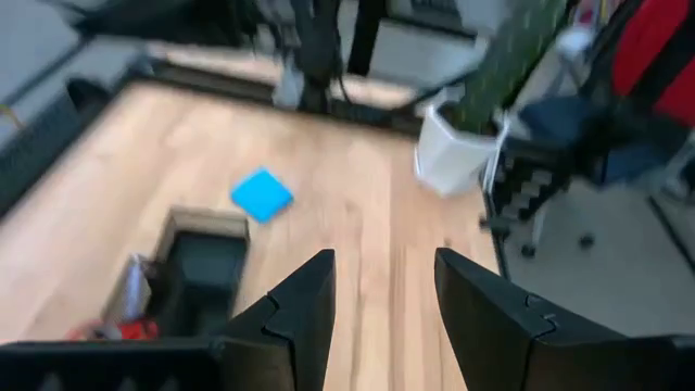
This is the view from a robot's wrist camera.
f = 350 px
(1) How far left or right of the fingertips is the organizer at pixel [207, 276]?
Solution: 20.3 centimetres to the left
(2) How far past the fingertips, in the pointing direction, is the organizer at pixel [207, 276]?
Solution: 31.2 centimetres
